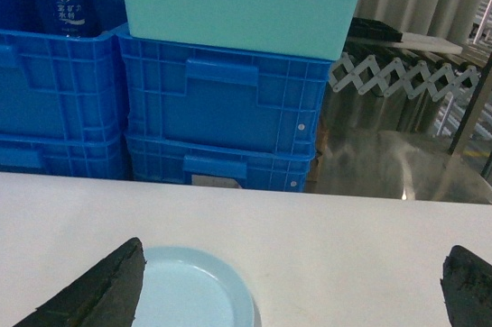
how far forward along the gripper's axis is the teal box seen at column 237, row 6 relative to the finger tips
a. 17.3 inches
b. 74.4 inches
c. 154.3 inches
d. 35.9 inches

a

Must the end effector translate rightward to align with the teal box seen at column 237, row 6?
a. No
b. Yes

a

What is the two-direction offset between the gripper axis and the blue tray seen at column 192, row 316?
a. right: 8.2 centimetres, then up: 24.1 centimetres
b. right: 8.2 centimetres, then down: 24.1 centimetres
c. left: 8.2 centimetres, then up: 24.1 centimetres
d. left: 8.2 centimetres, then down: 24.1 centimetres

d

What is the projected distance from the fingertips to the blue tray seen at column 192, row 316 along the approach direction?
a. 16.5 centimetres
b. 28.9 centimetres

a

